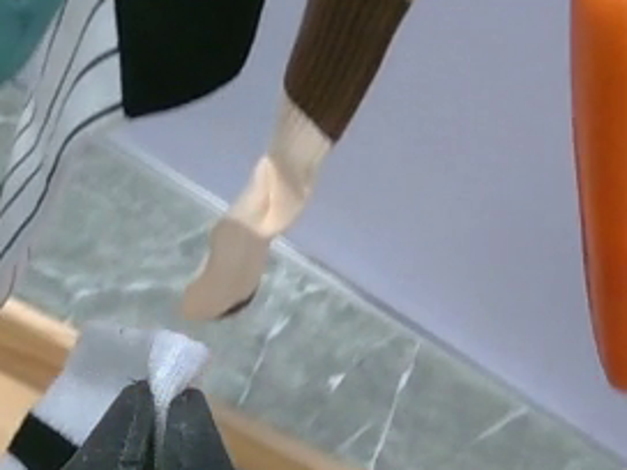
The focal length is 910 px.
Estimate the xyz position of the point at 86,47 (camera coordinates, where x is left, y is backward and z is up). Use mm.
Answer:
(60, -239, 50)

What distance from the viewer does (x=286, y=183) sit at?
397mm

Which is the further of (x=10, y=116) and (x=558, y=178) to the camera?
(x=10, y=116)

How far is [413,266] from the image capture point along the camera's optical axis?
2.398 feet

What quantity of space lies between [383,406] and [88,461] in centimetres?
55.6

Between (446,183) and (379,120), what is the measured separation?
6.8cm

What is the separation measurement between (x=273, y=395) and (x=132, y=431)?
1.673 ft

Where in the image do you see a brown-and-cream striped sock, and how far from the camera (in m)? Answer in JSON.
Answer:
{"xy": [349, 28], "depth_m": 0.362}

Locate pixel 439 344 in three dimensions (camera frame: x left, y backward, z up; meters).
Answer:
(-0.096, -0.725, -0.086)

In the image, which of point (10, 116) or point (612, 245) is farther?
point (10, 116)

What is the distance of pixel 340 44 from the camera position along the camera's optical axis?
0.366m

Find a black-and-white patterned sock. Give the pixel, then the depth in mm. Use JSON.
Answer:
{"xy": [187, 1], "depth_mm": 243}

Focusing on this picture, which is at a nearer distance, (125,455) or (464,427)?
(125,455)

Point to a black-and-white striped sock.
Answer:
(107, 376)

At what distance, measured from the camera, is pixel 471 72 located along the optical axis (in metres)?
0.651

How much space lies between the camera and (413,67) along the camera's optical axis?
670 mm

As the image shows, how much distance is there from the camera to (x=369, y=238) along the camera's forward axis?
740mm

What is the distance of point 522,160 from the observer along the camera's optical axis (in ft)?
2.160

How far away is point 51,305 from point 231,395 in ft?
0.456

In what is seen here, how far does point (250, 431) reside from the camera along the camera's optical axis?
0.519 m
